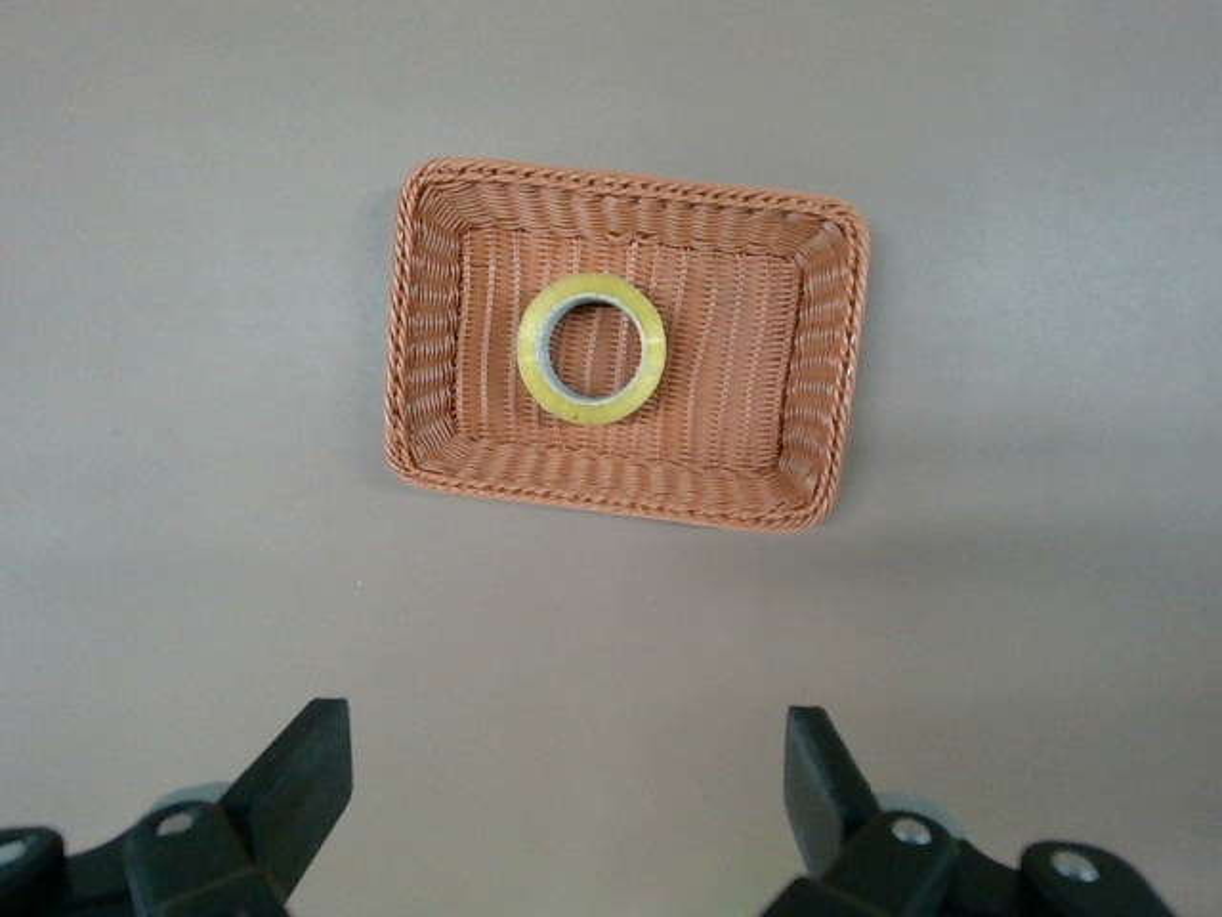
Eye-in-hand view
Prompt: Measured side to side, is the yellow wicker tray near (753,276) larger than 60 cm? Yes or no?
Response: No

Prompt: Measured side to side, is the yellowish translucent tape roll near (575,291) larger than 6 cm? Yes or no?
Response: Yes

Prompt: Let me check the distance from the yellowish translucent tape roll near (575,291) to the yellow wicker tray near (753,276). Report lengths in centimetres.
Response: 14.6

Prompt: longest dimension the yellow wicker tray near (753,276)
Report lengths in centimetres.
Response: 34.5

